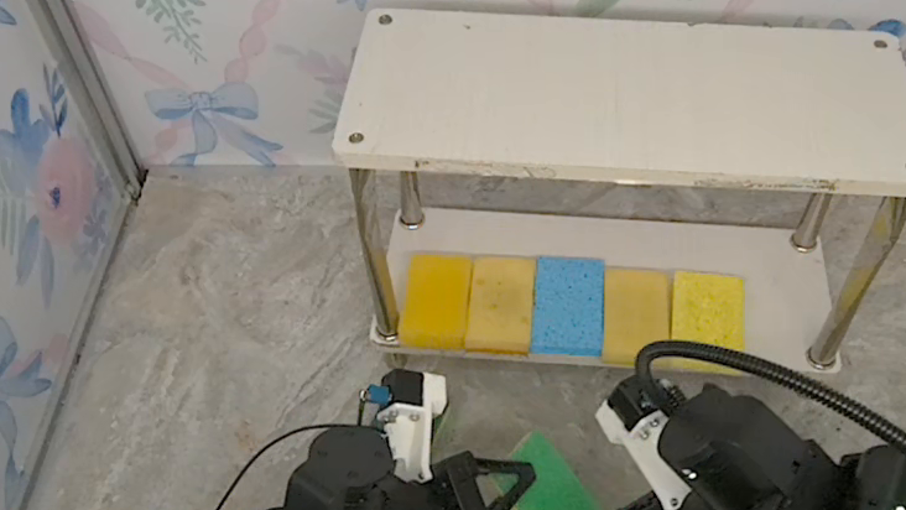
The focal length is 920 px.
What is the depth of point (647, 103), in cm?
80.8
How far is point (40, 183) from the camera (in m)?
1.057
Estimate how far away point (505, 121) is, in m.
0.785
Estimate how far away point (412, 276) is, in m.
1.009
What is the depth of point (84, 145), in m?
1.172
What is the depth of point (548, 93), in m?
0.807
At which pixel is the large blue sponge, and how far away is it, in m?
(567, 292), 1.009 m
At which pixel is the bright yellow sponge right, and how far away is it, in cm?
(432, 301), 98.1 cm
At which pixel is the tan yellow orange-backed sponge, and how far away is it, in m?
(501, 291), 1.002 m
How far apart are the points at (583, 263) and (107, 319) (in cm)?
56.4
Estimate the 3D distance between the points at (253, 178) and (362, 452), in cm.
69.2
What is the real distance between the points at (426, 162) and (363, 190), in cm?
7.4
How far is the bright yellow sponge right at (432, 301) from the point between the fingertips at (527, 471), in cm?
26.1
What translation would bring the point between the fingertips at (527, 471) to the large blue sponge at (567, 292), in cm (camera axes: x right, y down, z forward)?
4.5, -14.5, 22.8
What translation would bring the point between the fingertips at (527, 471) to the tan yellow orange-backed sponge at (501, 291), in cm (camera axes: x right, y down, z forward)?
-2.6, -14.6, 22.0
